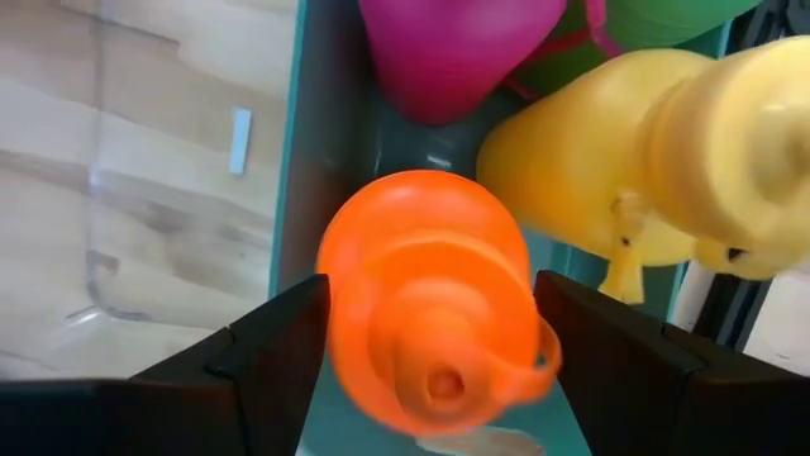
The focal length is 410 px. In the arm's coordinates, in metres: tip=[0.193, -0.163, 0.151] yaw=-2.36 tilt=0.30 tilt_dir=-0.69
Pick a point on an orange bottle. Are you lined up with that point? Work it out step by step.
Orange bottle: at (423, 285)
Spot straight below the gripper: (443, 295)
Error right in the image ≈ -0.006 m
Error up in the image ≈ 0.007 m
Image right, in the arm's axes = (cos(yaw), sin(yaw)) = (cos(-2.36), sin(-2.36)) = (-0.710, -0.704)
Image up, in the arm's axes = (-sin(yaw), cos(yaw)) = (0.704, -0.710)
Move = error right · image right + error up · image up = -0.006 · (-0.710, -0.704) + 0.007 · (0.704, -0.710) = (0.009, -0.001) m
New position = tip + move = (0.193, -0.163) + (0.009, -0.001) = (0.202, -0.164) m
Distance to move = √(0.009² + (-0.001)²) = 0.009 m
Lined up (within 0.02 m)? 0.009 < 0.02, so yes
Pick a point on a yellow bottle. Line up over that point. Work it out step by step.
Yellow bottle: at (633, 139)
Spot straight below the gripper: (443, 295)
Error right in the image ≈ 0.054 m
Error up in the image ≈ 0.043 m
Image right, in the arm's axes = (cos(yaw), sin(yaw)) = (cos(-2.36), sin(-2.36)) = (-0.710, -0.704)
Image up, in the arm's axes = (-sin(yaw), cos(yaw)) = (0.704, -0.710)
Move = error right · image right + error up · image up = 0.054 · (-0.710, -0.704) + 0.043 · (0.704, -0.710) = (-0.008, -0.069) m
New position = tip + move = (0.193, -0.163) + (-0.008, -0.069) = (0.185, -0.232) m
Distance to move = √((-0.008)² + (-0.069)²) = 0.069 m
Lined up before moving (within 0.02 m)? 0.069 ≥ 0.02, so no
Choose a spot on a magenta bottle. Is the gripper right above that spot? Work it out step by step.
Magenta bottle: at (457, 46)
Spot straight below the gripper: (443, 295)
Error right in the image ≈ 0.005 m
Error up in the image ≈ 0.074 m
Image right, in the arm's axes = (cos(yaw), sin(yaw)) = (cos(-2.36), sin(-2.36)) = (-0.710, -0.704)
Image up, in the arm's axes = (-sin(yaw), cos(yaw)) = (0.704, -0.710)
Move = error right · image right + error up · image up = 0.005 · (-0.710, -0.704) + 0.074 · (0.704, -0.710) = (0.049, -0.056) m
New position = tip + move = (0.193, -0.163) + (0.049, -0.056) = (0.242, -0.219) m
Distance to move = √(0.049² + (-0.056)²) = 0.074 m
Lined up (within 0.02 m)? 0.074 ≥ 0.02, so no
